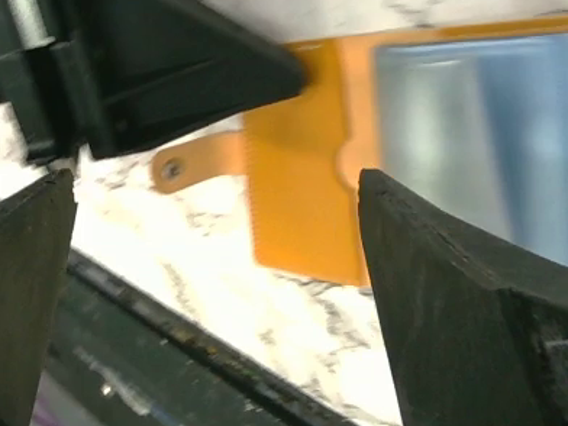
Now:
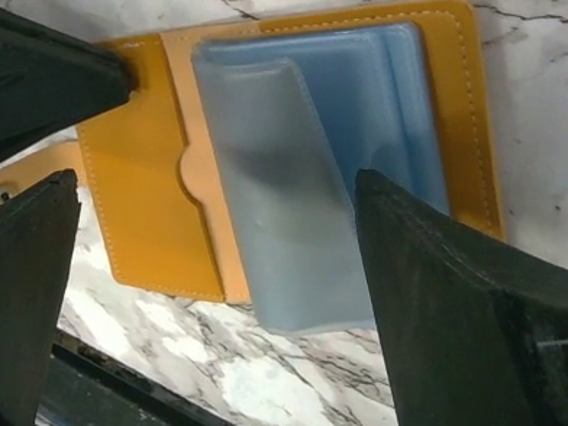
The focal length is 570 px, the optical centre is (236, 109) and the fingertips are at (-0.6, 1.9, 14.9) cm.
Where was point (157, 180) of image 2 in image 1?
[312, 169]
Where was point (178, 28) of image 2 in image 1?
[356, 34]
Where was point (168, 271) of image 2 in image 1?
[307, 257]
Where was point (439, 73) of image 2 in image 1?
out of view
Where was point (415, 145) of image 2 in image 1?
out of view
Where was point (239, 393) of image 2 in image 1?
[358, 384]
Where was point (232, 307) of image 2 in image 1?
[365, 296]
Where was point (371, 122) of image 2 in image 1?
[538, 119]
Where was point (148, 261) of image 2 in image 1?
[289, 247]
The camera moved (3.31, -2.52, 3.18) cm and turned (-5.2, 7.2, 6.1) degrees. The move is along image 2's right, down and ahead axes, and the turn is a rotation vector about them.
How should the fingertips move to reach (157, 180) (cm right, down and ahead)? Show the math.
Match in image 1: (312, 169)
Lens distortion: small
Corrected for the turn = (312, 169) rotated by (5.2, -7.2, -6.1) degrees = (243, 112)
Shift in x = 243 - 157 = 86 px
Pixels from centre = 243 - 236 = 7 px
Depth = (focal length · move right - pixels from centre · move ahead) / shift = (570 · 3.31 - 7 · 3.18) / 86 = (1886.7 - 22.26) / 86 = 1864.44 / 86 = 21.7 cm
Right of the camera = (x - centre x) · depth / focal length = (157 - 236) · 21.7 / 570 = -3.0 cm
Down from the camera = (y - centre y) · depth / focal length = (180 - 109) · 21.7 / 570 = 2.7 cm
Offset = (right, down, depth) - fingertips = (-3.0, 2.7, 21.7) - (-0.6, 1.9, 14.9) = (-2.4, 0.8, 6.8) cm
Between the fingers? no
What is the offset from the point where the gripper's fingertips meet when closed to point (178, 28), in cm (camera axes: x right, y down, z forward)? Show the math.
Match in image 1: (356, 34)
Lens distortion: small
Corrected for the turn = (356, 34) rotated by (5.2, -7.2, -6.1) degrees = (273, -26)
Shift in x = 273 - 178 = 95 px
Pixels from centre = 273 - 236 = 37 px
Depth = (focal length · move right - pixels from centre · move ahead) / shift = (570 · 3.31 - 37 · 3.18) / 95 = (1886.7 - 117.66) / 95 = 1769.04 / 95 = 18.6 cm
Right of the camera = (x - centre x) · depth / focal length = (178 - 236) · 18.6 / 570 = -1.9 cm
Down from the camera = (y - centre y) · depth / focal length = (28 - 109) · 18.6 / 570 = -2.6 cm
Offset = (right, down, depth) - fingertips = (-1.9, -2.6, 18.6) - (-0.6, 1.9, 14.9) = (-1.3, -4.5, 3.7) cm
Between the fingers? no
